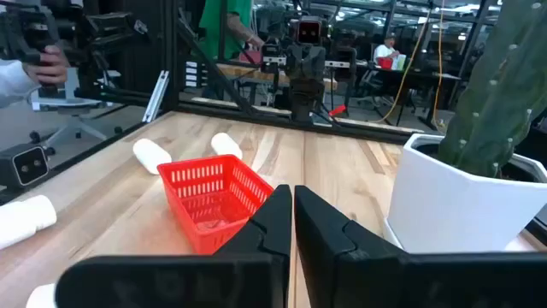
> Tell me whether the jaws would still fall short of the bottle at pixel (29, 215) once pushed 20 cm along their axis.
No.
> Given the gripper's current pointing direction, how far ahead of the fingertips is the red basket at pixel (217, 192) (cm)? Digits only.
27.3
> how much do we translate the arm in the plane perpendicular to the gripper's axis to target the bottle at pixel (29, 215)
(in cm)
left 26.0, down 10.4
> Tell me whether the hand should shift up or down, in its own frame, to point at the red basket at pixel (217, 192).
down
